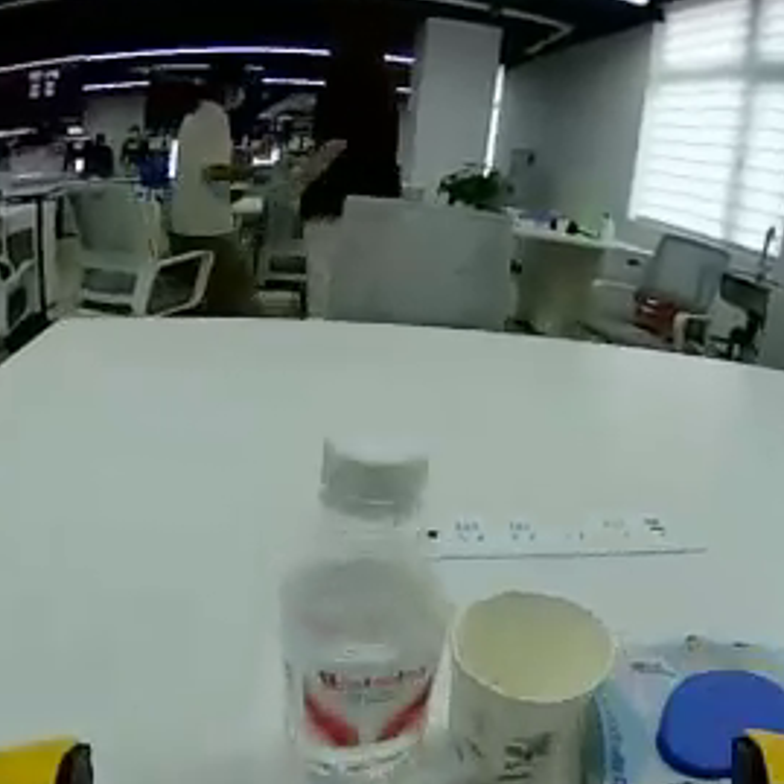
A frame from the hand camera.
Query: Do you know how wide the white lid seen at (371, 476) is?
Result: Approximately 0.021 m.
Query: Estimate the actual length of the white lid seen at (371, 476).
Result: Maybe 0.029 m.
Query: Could you estimate how far the blue disc is from the camera?
Result: It's about 0.303 m away.
Query: Compare the white power strip with the white lid seen at (371, 476): which one is closer to the camera?
Result: The white lid, I think.
